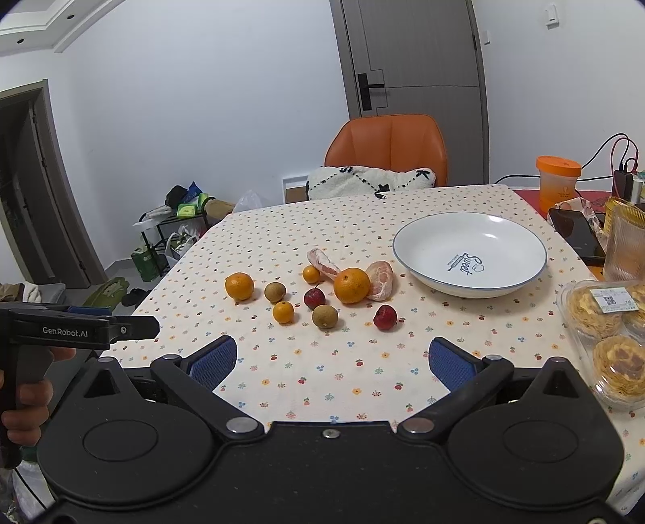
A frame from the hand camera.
Question: Should someone behind the camera, looking the same way, grab the phone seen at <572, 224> with their right or left hand if they want to reach across their body?
A: right
B: left
Answer: B: left

Question: If the image were flipped left-to-right, on which side of the phone would the bigger orange seen at <352, 281> be, left or right?
A: left
B: right
Answer: B: right

Question: Suppose the white bowl seen at <469, 255> gets flicked horizontally so it crosses the whole picture before leaving. Does it go left or right?
A: right
B: left
Answer: B: left

